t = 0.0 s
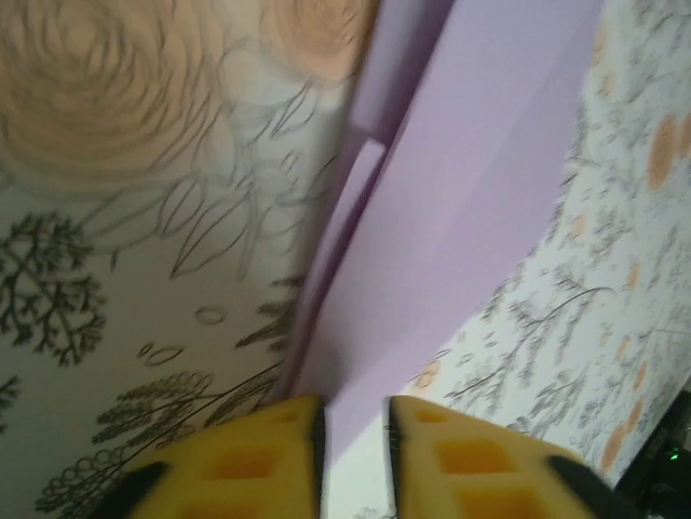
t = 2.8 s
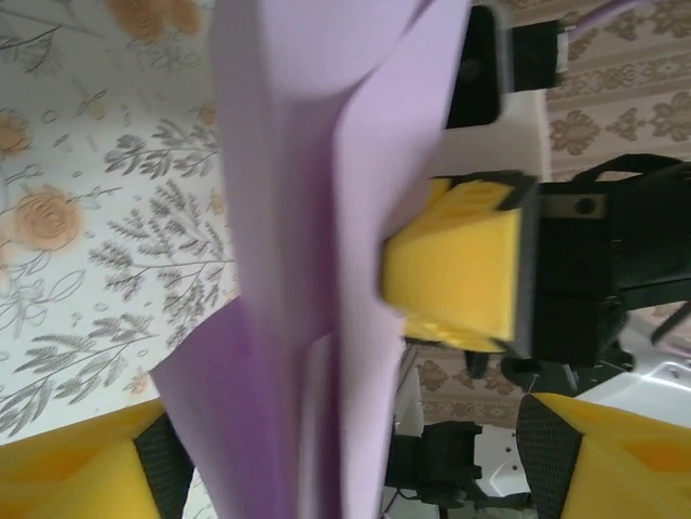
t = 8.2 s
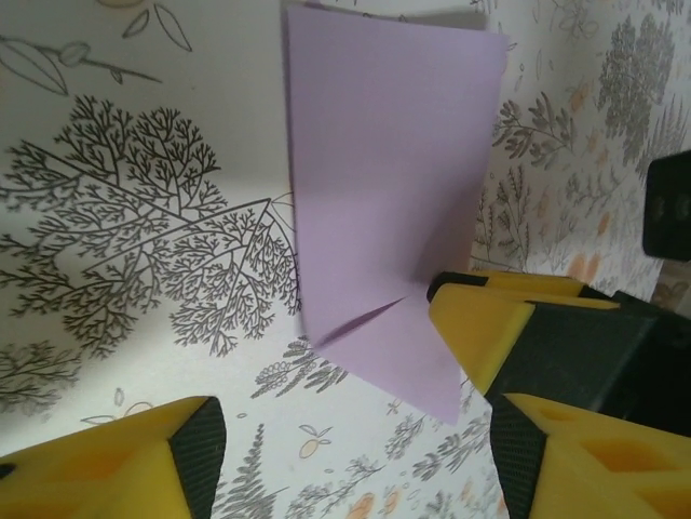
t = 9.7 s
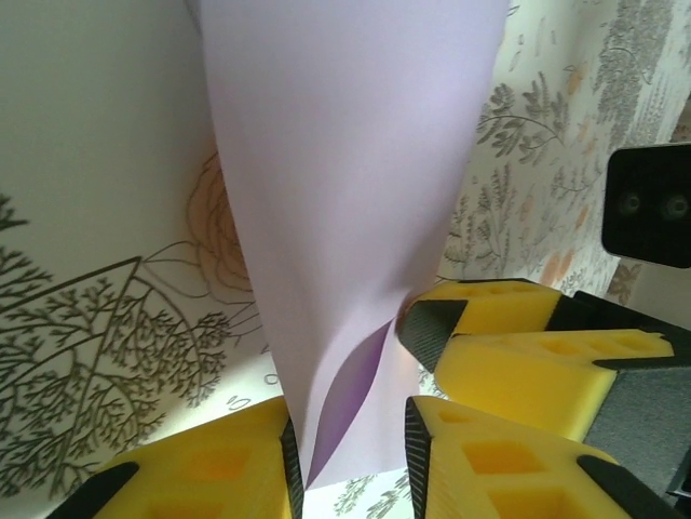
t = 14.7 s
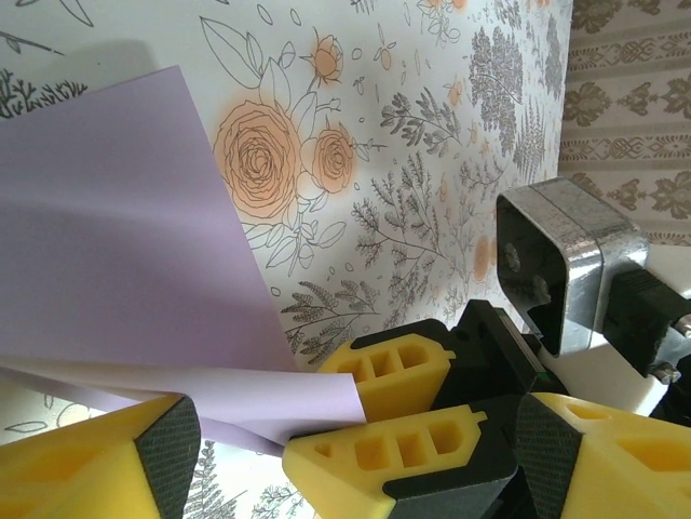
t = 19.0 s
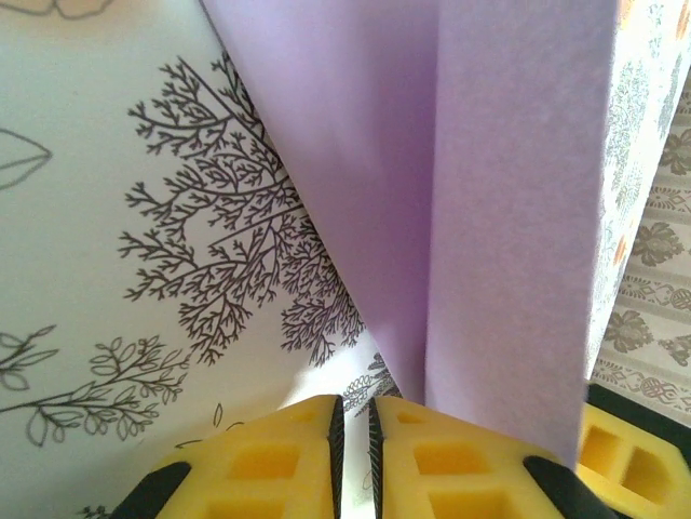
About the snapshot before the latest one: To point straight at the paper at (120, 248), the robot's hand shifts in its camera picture up.
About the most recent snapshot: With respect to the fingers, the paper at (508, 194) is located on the right.
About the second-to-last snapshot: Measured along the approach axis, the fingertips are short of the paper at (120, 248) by 3 centimetres.
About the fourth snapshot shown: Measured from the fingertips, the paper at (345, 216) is 5 centimetres away.
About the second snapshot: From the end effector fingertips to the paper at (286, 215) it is 5 centimetres.
